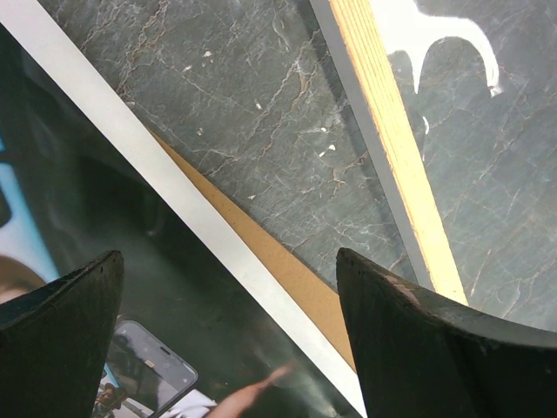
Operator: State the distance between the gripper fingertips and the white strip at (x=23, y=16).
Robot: About 12.6cm
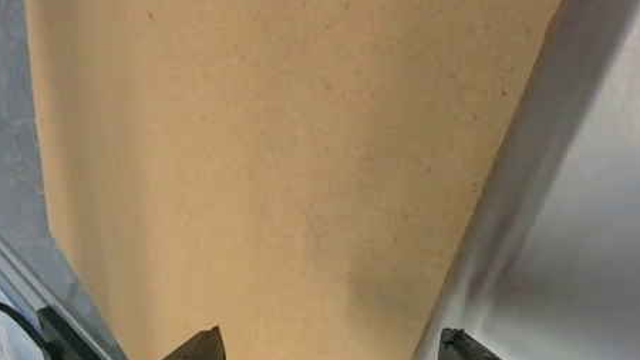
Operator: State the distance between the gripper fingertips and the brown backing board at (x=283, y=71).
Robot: About 8.7cm
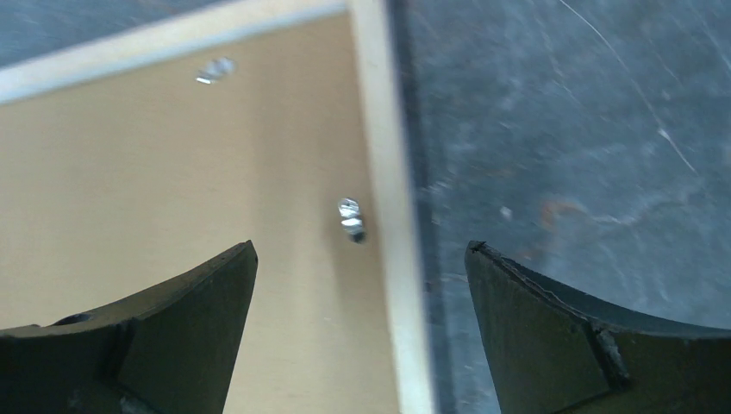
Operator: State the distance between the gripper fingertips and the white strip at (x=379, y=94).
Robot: About 8.5cm
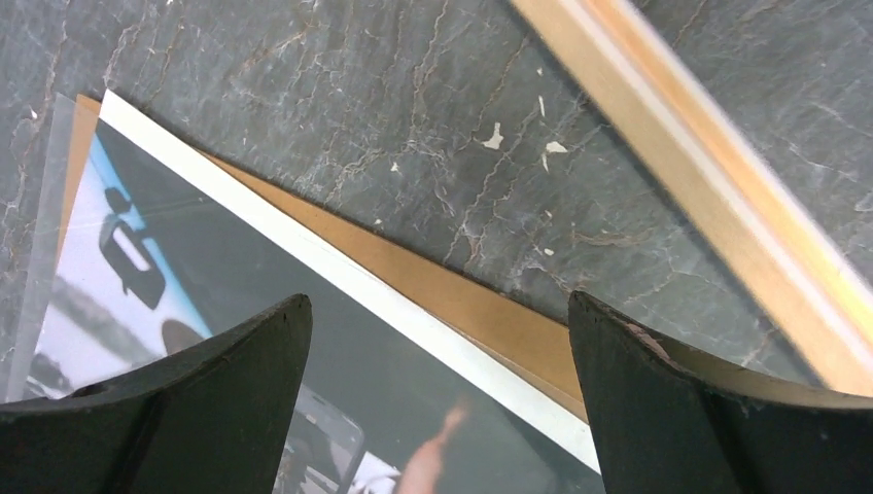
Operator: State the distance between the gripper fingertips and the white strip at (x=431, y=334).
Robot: About 6.1cm
